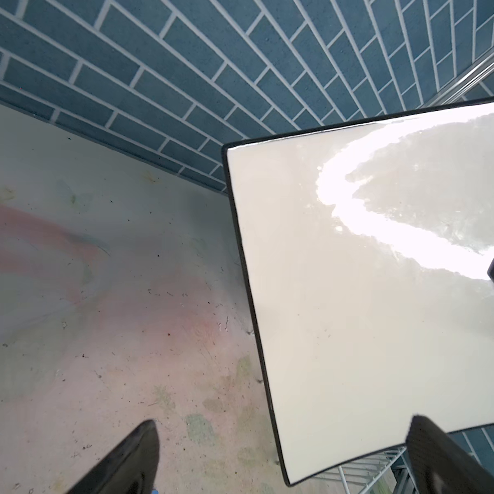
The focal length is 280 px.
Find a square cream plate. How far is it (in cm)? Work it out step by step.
Location: (390, 299)
Edge pixels: (399, 116), (455, 431)
Apparent size = sqrt((455 - 399)**2 + (431 - 116)**2) = 320 px
Real size ~ 19.4 cm
Depth = focal length * real size / apparent size = 280 * 19.4 / 320 = 17.0 cm
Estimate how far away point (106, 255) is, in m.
0.363
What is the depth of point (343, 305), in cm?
16.6
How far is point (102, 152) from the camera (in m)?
0.436
